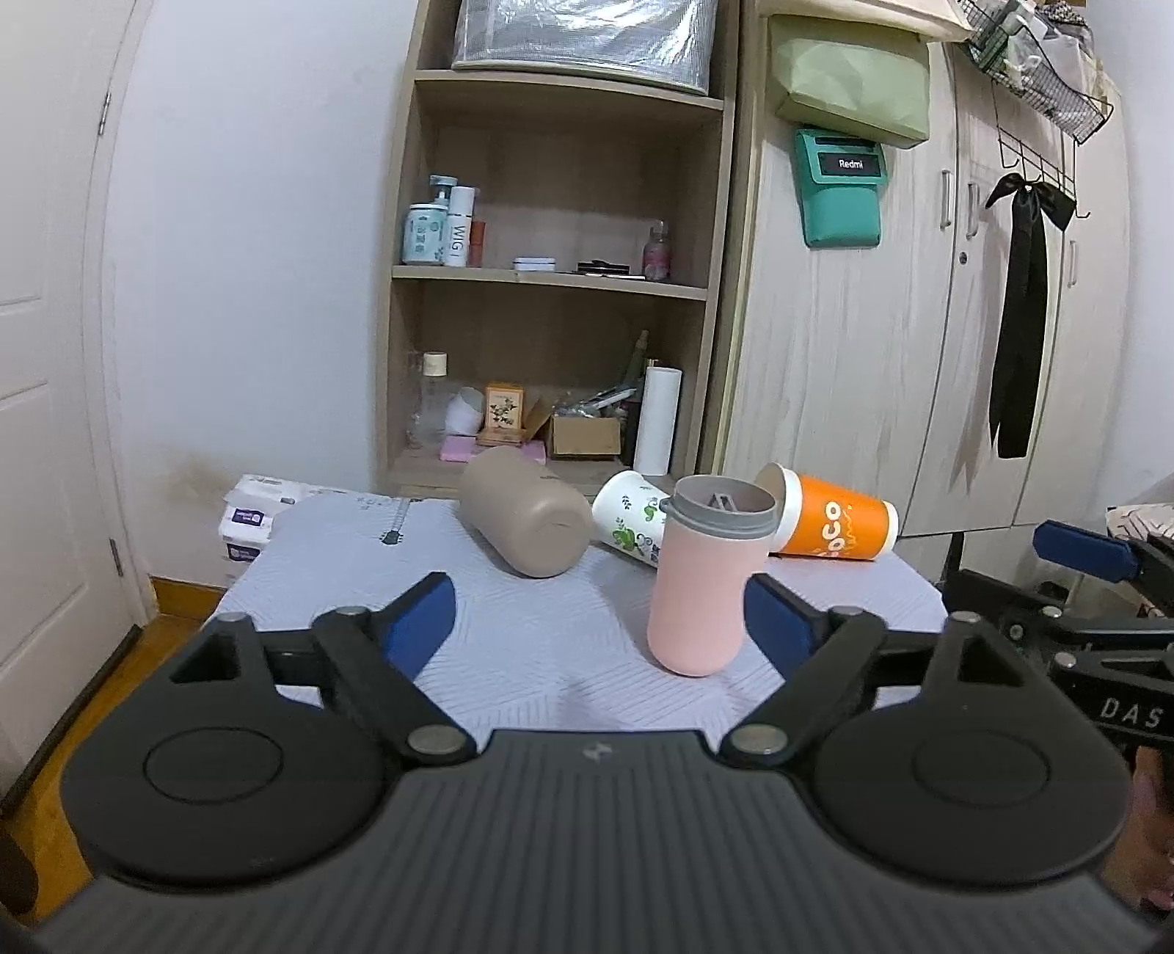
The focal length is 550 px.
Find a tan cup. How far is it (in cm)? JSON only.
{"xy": [527, 522], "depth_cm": 38.2}
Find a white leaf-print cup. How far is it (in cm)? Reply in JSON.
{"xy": [633, 518], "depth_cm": 43.0}
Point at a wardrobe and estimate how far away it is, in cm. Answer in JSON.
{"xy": [918, 331], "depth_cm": 76.7}
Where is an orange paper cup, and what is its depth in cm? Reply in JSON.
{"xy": [833, 523], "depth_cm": 45.2}
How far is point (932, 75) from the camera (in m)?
0.63
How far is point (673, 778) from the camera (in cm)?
5.0
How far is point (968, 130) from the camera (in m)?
0.67
